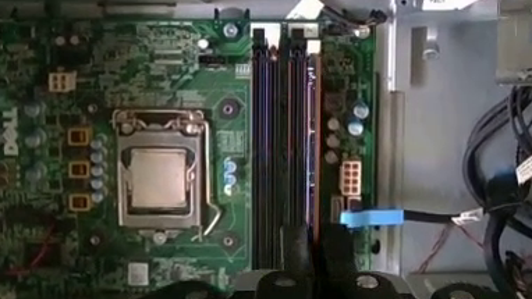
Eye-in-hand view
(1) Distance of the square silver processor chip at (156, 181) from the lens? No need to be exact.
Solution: The depth is 0.30 meters.
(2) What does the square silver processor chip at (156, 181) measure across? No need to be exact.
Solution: Best guess: 0.03 meters.
